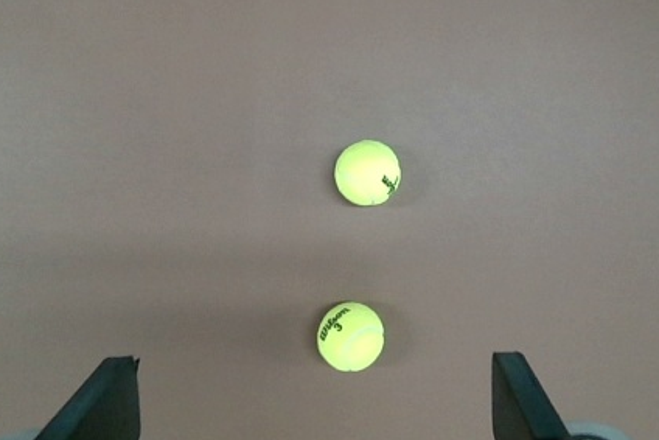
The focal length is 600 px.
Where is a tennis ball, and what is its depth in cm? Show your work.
Location: (348, 336)
Edges: (350, 302), (350, 370)
Size in pixels = 370 - 302 = 68 px
Actual size ~ 6.5 cm
Distance = focal length * actual size / size in pixels = 600 * 6.5 / 68 = 57.4 cm
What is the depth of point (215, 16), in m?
0.669
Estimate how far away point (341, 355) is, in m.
0.586
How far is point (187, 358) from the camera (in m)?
0.645
